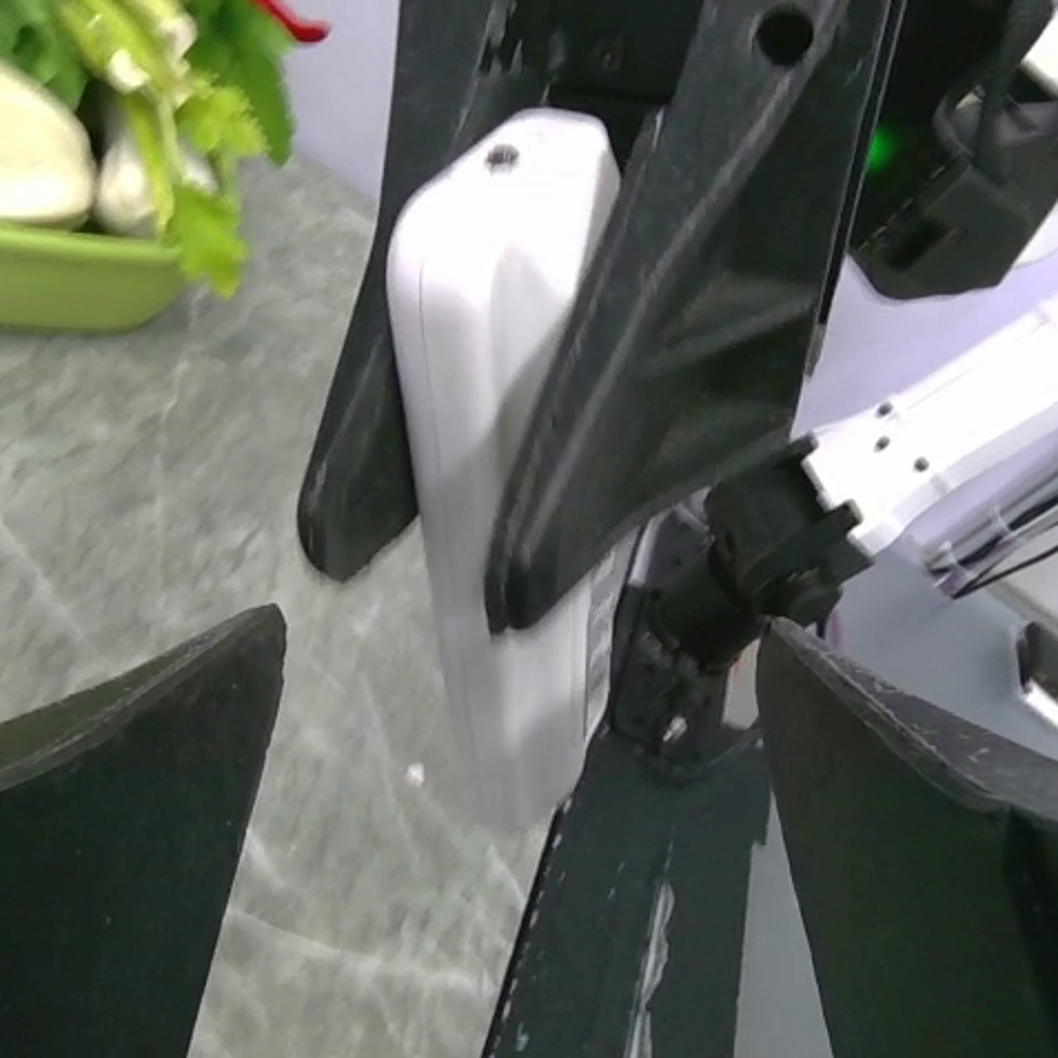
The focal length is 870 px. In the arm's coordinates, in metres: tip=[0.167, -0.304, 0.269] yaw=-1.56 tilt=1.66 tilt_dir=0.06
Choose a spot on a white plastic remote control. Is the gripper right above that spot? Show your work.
White plastic remote control: pixel (495, 238)
Spot straight below the gripper: (519, 634)
Gap right in the picture ≈ -0.035 m
Gap up in the picture ≈ -0.002 m
Picture right, in the arm's axes = (cos(yaw), sin(yaw)) = (cos(-1.56), sin(-1.56)) = (0.011, -1.000)
Picture up, in the arm's axes = (-sin(yaw), cos(yaw)) = (1.000, 0.011)
Move = gap right × picture right + gap up × picture up = -0.035 × (0.011, -1.000) + (-0.002) × (1.000, 0.011) = (-0.002, 0.035) m
Goal = tip + move = (0.167, -0.304) + (-0.002, 0.035) = (0.165, -0.269) m
Length of the move = √((-0.002)² + 0.035²) = 0.035 m
Lined up (within 0.02 m)? 0.035 ≥ 0.02, so no
